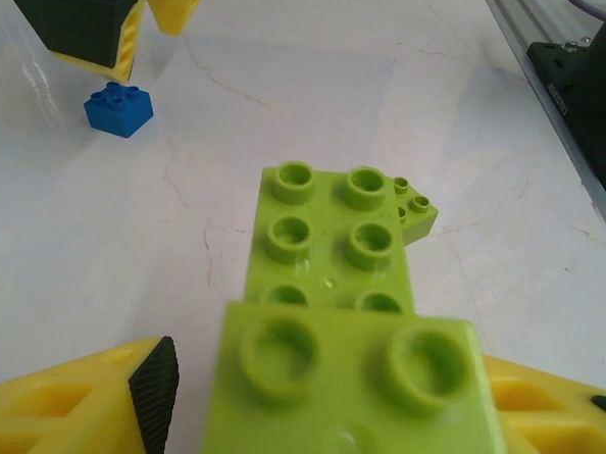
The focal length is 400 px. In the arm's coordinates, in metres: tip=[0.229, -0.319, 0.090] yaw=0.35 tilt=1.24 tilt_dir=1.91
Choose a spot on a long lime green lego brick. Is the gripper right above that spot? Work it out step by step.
Long lime green lego brick: pixel (327, 247)
Where the gripper would land: (286, 357)
Error right in the image ≈ 0.006 m
Error up in the image ≈ 0.005 m
Image right, in the arm's axes = (cos(yaw), sin(yaw)) = (cos(0.35), sin(0.35)) = (0.939, 0.343)
Image up, in the arm's axes = (-sin(yaw), cos(yaw)) = (-0.343, 0.939)
Move = error right × image right + error up × image up = 0.006 × (0.939, 0.343) + 0.005 × (-0.343, 0.939) = (0.004, 0.007) m
Goal = tip + move = (0.229, -0.319) + (0.004, 0.007) = (0.233, -0.312) m
Distance to move = √(0.004² + 0.007²) = 0.008 m
Lined up (within 0.02 m)? 0.008 < 0.02, so yes
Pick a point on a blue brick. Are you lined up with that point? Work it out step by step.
Blue brick: pixel (117, 109)
Where the gripper would land: (286, 357)
Error right in the image ≈ -0.108 m
Error up in the image ≈ 0.189 m
Image right, in the arm's axes = (cos(yaw), sin(yaw)) = (cos(0.35), sin(0.35)) = (0.939, 0.343)
Image up, in the arm's axes = (-sin(yaw), cos(yaw)) = (-0.343, 0.939)
Move = error right × image right + error up × image up = -0.108 × (0.939, 0.343) + 0.189 × (-0.343, 0.939) = (-0.166, 0.140) m
Goal = tip + move = (0.229, -0.319) + (-0.166, 0.140) = (0.063, -0.179) m
Distance to move = √((-0.166)² + 0.140²) = 0.217 m
Lined up (within 0.02 m)? 0.217 ≥ 0.02, so no
